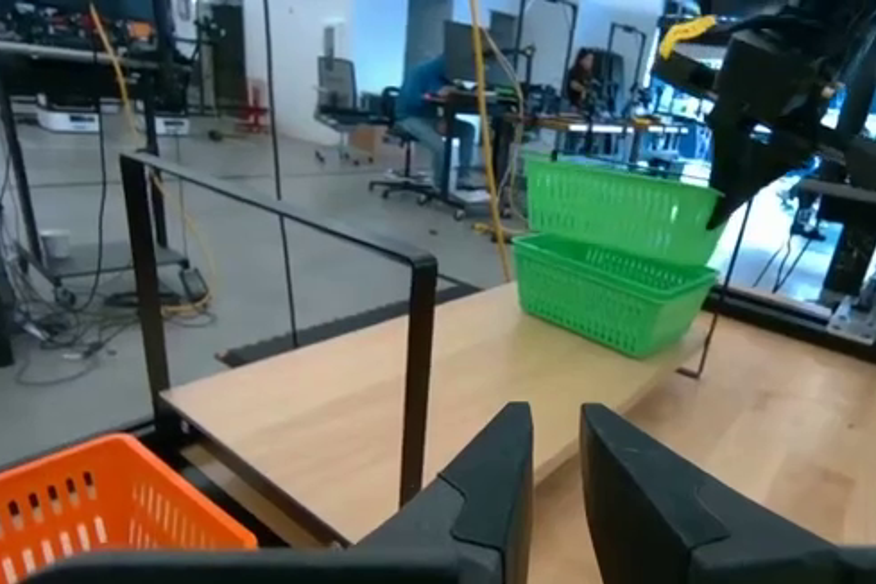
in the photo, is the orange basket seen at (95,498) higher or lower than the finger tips lower
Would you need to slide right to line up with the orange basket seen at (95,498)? nope
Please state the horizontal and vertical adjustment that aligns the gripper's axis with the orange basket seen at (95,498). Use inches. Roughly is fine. left: 8 in / down: 4 in
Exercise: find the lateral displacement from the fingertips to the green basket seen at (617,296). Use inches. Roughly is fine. right: 3 in
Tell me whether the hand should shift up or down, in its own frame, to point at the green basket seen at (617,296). down
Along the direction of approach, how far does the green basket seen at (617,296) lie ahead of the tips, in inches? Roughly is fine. 14 in
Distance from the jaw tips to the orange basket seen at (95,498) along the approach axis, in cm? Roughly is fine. 13 cm
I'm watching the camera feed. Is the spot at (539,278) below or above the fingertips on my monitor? above
